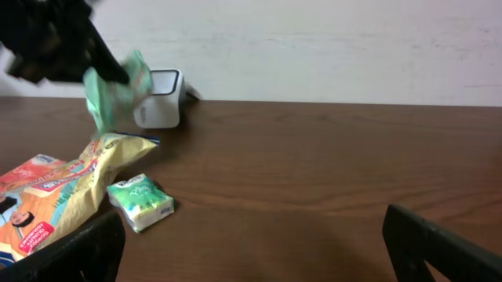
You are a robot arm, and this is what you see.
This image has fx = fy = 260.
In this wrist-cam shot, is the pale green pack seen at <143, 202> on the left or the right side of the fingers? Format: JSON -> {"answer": "left"}
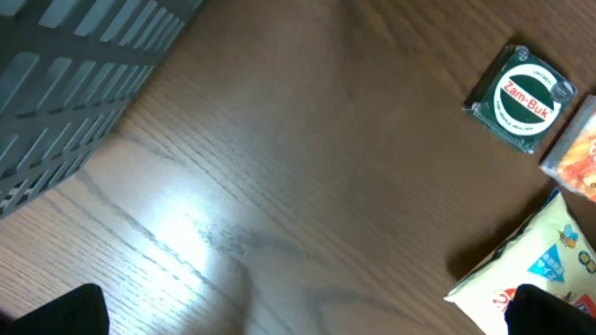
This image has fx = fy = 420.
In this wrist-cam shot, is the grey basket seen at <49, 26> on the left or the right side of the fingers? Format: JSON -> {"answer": "left"}
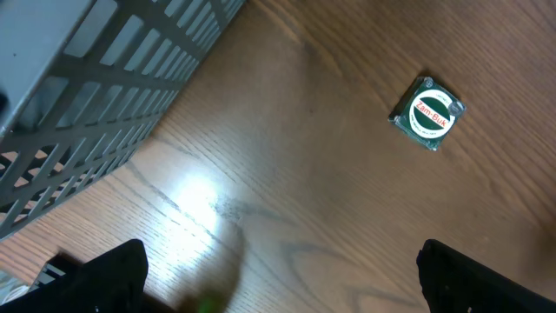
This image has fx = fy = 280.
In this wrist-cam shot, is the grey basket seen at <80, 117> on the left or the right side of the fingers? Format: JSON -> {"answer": "left"}
